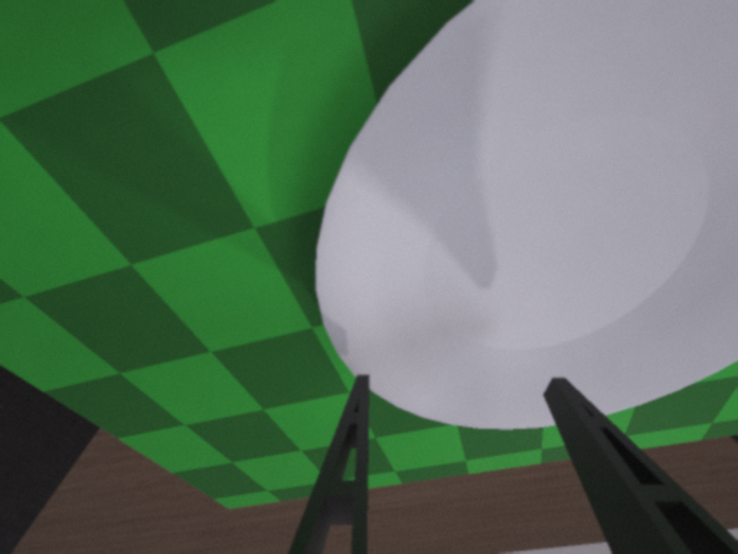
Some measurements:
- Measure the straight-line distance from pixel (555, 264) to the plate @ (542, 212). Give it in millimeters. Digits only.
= 25
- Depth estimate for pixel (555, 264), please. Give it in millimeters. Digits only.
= 117
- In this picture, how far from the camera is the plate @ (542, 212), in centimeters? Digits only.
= 10.4
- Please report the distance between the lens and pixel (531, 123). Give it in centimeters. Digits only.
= 8.6
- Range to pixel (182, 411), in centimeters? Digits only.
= 17.7
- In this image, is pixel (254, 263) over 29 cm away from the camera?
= nope
